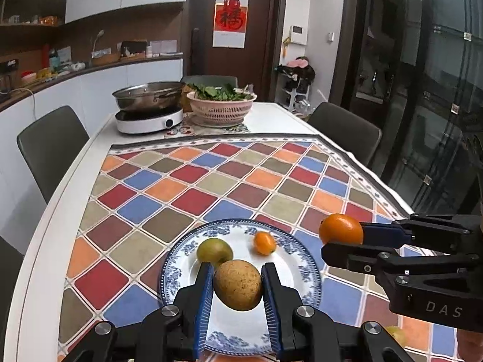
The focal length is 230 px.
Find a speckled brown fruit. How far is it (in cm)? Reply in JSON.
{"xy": [236, 281], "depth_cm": 10.3}
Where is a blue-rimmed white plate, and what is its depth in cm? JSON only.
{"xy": [238, 334], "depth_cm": 23.3}
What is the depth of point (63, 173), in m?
0.615
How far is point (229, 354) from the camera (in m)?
0.209
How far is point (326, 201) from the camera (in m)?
0.459
